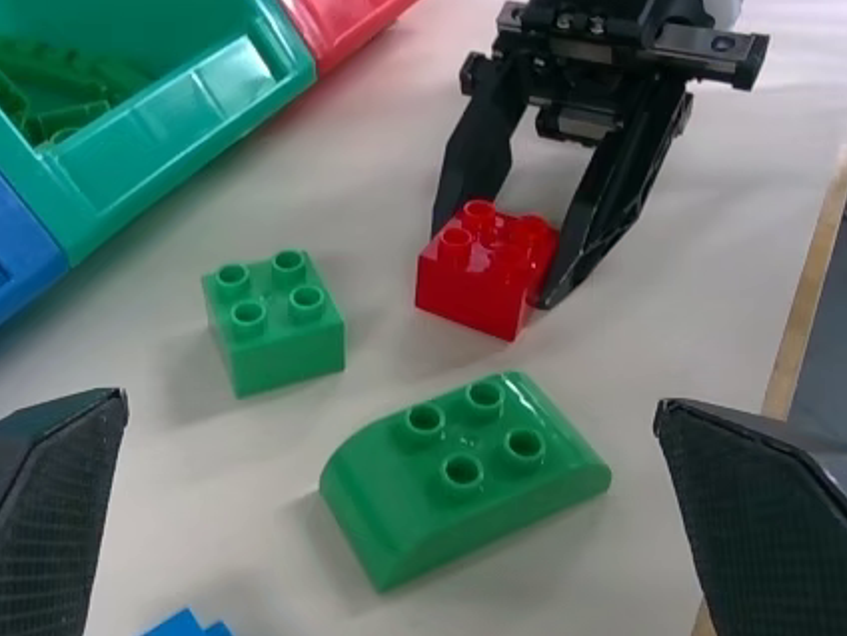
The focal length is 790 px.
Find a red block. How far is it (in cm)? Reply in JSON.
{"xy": [484, 267], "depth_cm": 21.2}
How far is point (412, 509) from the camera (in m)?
0.167
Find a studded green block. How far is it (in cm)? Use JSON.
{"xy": [276, 319], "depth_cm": 20.7}
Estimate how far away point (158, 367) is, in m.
0.215
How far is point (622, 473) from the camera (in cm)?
18.1
